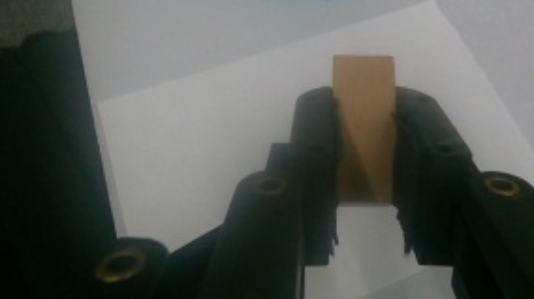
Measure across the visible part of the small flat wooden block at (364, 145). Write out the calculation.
Physical size ≈ 3.6 cm
Edge pixels: (364, 57), (364, 202)
Size in pixels = 202 - 57 = 145 px
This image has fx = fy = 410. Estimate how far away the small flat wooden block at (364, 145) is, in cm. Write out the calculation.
Distance from the camera = focal length · physical size / size in pixels = 410 · 3.6 / 145 = 10.2 cm
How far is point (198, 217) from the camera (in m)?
0.144
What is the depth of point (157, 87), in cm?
16.2
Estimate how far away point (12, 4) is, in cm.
86.5
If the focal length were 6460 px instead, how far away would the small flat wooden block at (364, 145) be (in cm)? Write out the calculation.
Distance from the camera = focal length · physical size / size in pixels = 6460 · 3.6 / 145 = 160.4 cm
